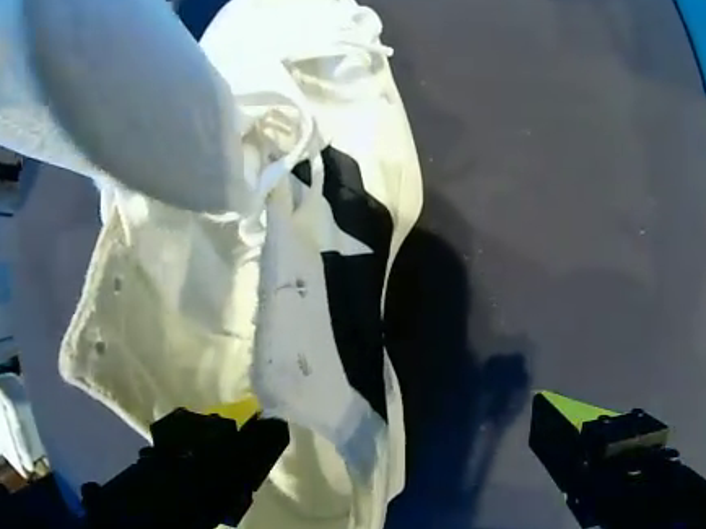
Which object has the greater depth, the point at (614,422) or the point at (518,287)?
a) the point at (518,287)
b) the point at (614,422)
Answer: a
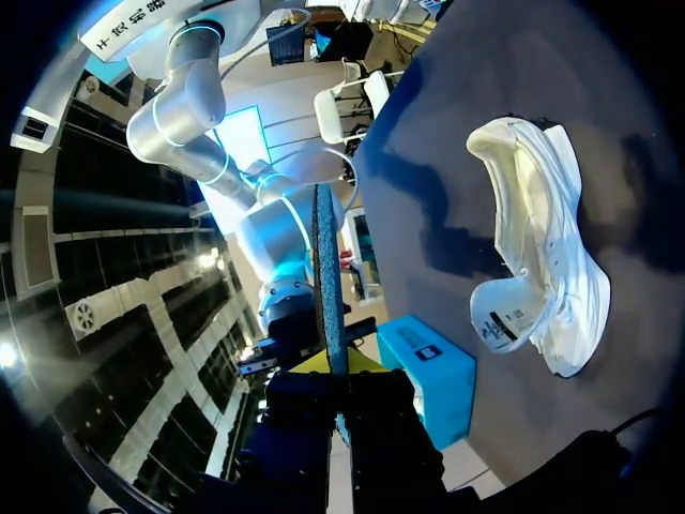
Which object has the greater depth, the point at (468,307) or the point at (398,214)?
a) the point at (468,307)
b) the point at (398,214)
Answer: b
